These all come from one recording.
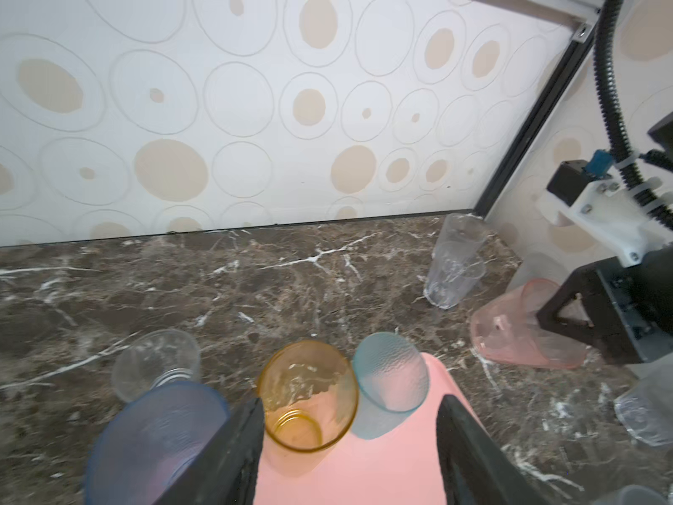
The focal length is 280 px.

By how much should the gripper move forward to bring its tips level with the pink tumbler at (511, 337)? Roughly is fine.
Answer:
approximately 16 cm
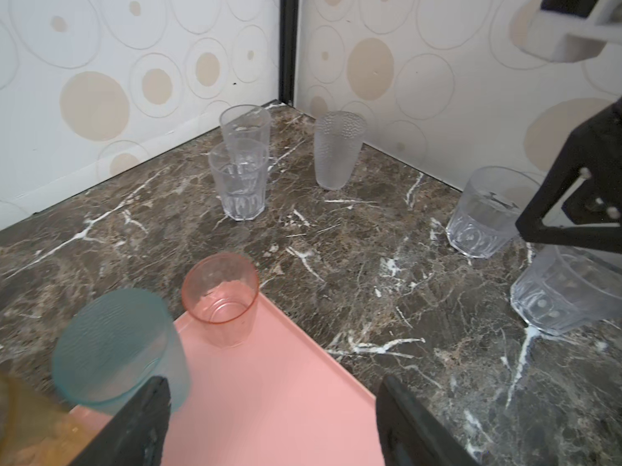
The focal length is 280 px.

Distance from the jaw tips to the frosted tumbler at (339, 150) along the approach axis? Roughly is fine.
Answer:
approximately 36 cm
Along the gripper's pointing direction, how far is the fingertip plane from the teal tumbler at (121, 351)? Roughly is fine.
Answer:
approximately 8 cm
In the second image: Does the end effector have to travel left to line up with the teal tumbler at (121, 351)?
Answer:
yep
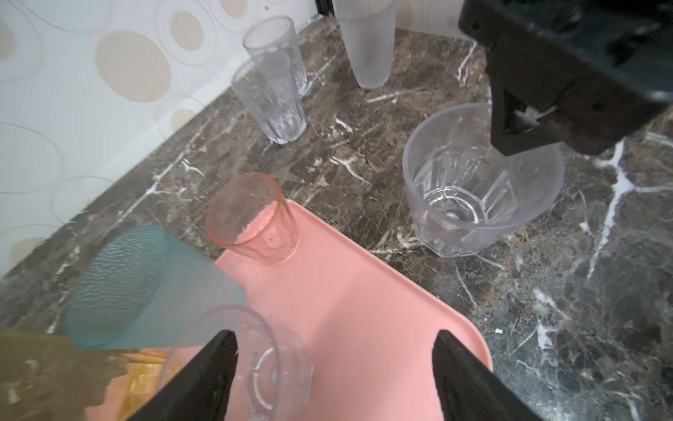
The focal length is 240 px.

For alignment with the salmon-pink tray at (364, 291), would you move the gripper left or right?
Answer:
right
